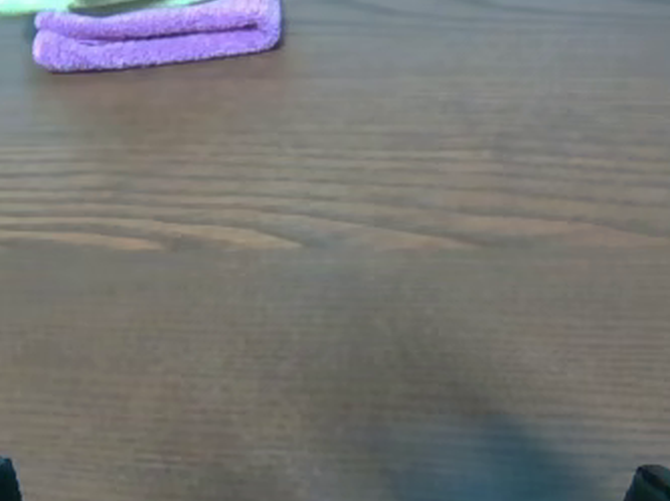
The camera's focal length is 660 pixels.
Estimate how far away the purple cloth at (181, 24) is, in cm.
40.8
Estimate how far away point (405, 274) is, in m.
0.272
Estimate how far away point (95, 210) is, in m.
0.315
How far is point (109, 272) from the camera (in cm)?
28.4
